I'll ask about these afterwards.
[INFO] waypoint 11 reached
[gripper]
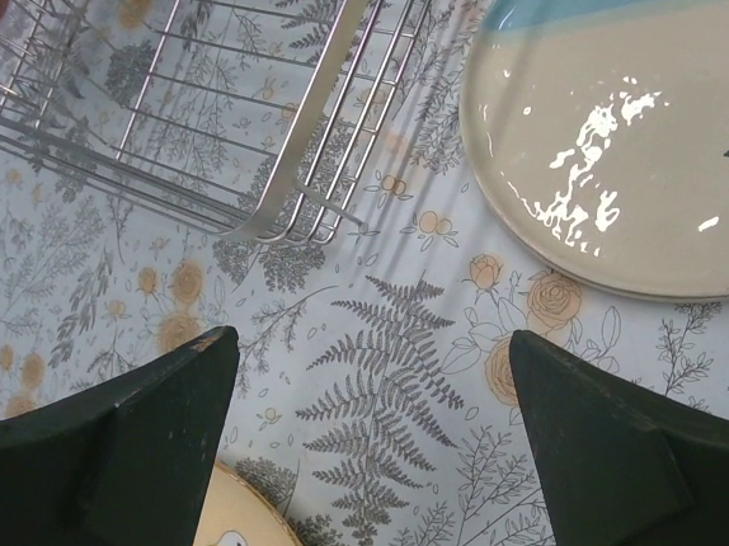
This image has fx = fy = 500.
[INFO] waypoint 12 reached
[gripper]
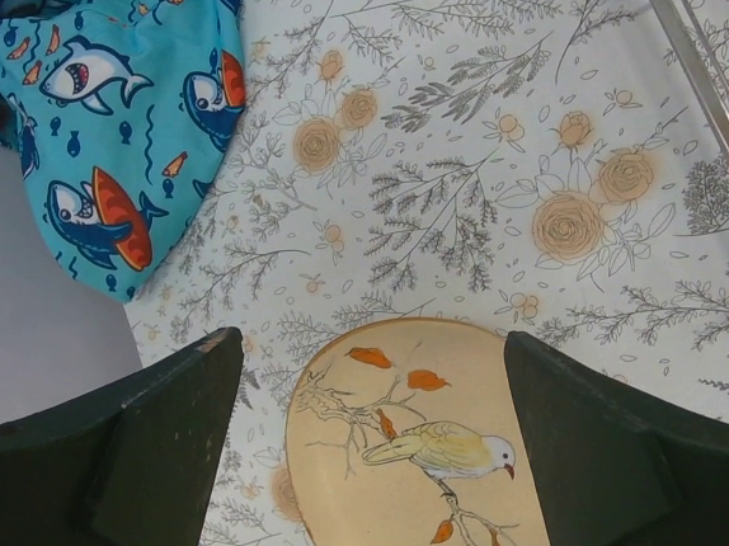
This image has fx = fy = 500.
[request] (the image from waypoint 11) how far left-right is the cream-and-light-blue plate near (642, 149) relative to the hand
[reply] right: 128 mm
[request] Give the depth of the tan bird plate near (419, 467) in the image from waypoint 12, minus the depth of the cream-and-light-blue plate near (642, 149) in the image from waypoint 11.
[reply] 90 mm
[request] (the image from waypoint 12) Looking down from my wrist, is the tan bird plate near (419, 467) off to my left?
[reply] no
